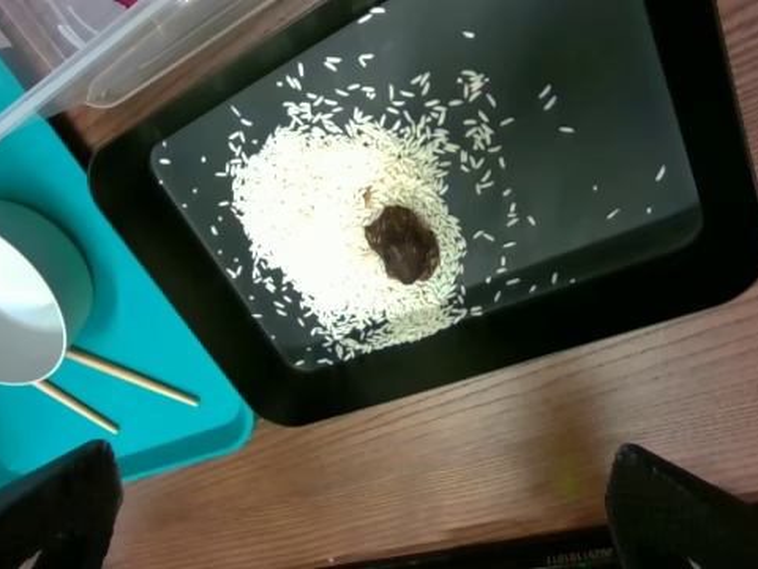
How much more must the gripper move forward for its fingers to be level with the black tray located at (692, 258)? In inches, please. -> Approximately 6.2 inches
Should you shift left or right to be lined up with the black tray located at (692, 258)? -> Right
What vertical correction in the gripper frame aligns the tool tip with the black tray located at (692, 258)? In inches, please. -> Down: 0.8 inches
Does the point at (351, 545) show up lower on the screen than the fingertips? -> Yes
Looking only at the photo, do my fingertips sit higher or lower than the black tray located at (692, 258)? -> Lower
